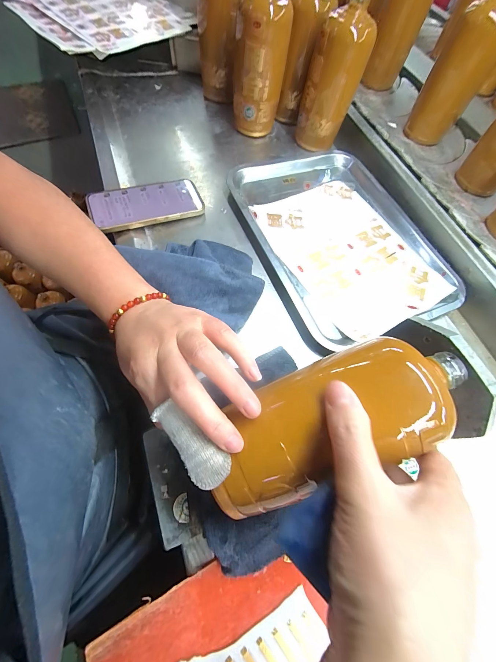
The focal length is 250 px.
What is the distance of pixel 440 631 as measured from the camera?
9.0cm

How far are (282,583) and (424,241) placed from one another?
1.595ft

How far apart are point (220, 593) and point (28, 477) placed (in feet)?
0.594

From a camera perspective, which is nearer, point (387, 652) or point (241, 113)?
point (387, 652)

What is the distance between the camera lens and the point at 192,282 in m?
0.283

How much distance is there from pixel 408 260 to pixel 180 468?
1.420ft

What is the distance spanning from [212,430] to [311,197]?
429 mm

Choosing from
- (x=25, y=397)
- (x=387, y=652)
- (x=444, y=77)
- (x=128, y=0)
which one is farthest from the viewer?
(x=128, y=0)

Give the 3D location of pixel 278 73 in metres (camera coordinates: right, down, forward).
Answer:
(0.062, -0.532, 0.522)

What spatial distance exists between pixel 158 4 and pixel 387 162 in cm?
56.5

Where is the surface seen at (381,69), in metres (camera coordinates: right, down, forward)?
(0.307, -0.599, 0.578)

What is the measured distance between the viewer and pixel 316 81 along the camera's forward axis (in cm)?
40.4

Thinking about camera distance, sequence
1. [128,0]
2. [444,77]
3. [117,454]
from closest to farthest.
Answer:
[117,454]
[444,77]
[128,0]

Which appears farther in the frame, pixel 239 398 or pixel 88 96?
pixel 88 96

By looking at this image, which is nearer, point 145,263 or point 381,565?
point 381,565

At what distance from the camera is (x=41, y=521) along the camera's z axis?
0.462 feet

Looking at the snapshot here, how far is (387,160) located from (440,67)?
6.71 inches

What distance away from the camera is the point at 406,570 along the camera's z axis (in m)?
0.099

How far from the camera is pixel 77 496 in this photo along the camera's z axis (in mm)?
169

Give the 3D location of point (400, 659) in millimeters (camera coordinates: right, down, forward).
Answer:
(52, 113, 86)

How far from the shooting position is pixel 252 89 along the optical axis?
1.395 ft

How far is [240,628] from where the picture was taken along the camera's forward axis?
202 millimetres

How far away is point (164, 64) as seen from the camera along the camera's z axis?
0.564 metres
